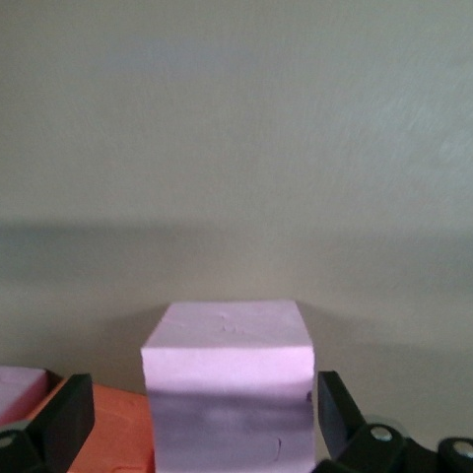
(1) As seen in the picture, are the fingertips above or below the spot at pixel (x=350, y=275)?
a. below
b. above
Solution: a.
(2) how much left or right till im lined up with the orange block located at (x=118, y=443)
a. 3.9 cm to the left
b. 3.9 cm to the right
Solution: a.
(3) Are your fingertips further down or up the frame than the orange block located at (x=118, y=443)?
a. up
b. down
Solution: a.
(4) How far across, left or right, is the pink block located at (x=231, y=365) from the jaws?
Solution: 1.0 cm to the right
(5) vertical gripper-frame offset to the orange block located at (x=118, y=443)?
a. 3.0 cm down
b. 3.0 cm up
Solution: a.
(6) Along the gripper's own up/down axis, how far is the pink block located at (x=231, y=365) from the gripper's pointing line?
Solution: 1.7 cm up
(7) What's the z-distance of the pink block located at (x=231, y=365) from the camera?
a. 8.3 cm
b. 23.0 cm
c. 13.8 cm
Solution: c.
